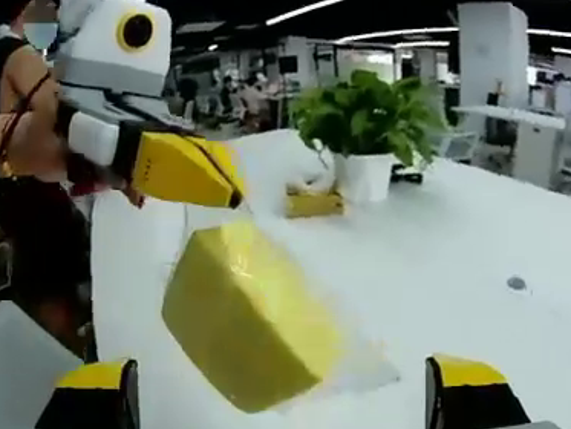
1. Need to know the nearer one: the yellow block @ (x=247, y=316) or pixel (x=521, y=258).
(A) the yellow block @ (x=247, y=316)
(B) pixel (x=521, y=258)
A
2. Depth difference? pixel (x=456, y=23) vs. pixel (x=86, y=85).
(A) 4103 mm
(B) 13907 mm
(C) 7554 mm
(D) 2229 mm
A
3. Find the depth of pixel (x=264, y=184).
(A) 554 mm
(B) 3352 mm
(C) 1839 mm
(D) 1009 mm
D
4. Depth estimate for pixel (x=381, y=130), please.
(A) 1500 mm
(B) 683 mm
B
5. How much distance separates the camera from pixel (x=242, y=25)?
(A) 5221 mm
(B) 1206 mm
(C) 2510 mm
A
